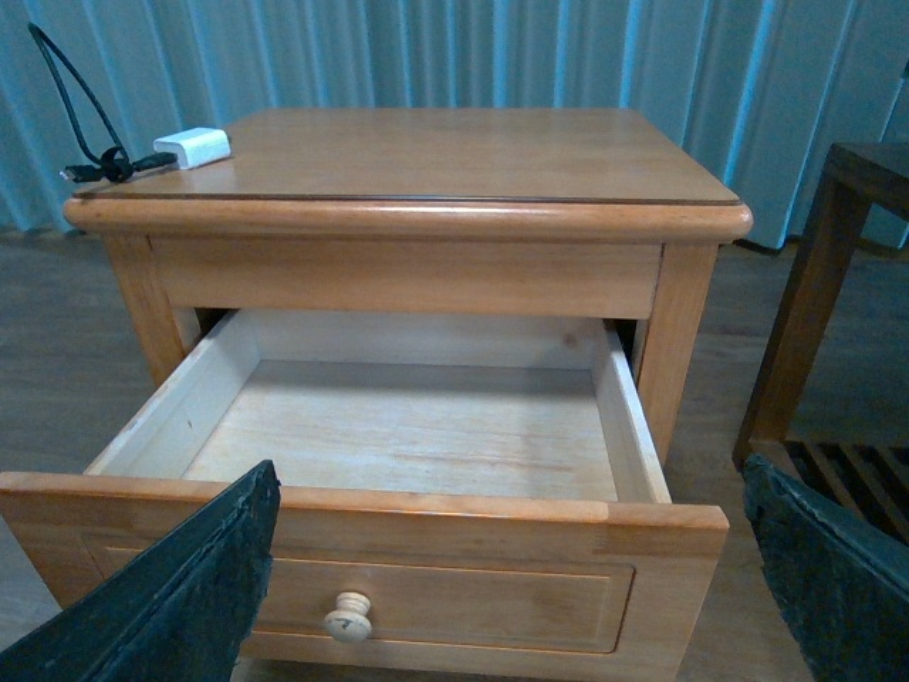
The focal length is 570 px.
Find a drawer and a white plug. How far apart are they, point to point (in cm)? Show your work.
Drawer: pixel (465, 461), depth ≈ 44.5 cm
White plug: pixel (196, 148), depth ≈ 45.6 cm
Offset in the image plane ≈ 33.2 cm
Depth offset = 45.6 - 44.5 = 1.1 cm
Distance = √(offset in the image plane² + depth offset²) = √(33.2² + 1.1²) = 33.2 cm
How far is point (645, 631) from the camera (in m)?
0.302
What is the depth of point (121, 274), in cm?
43.0
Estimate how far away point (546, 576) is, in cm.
28.4
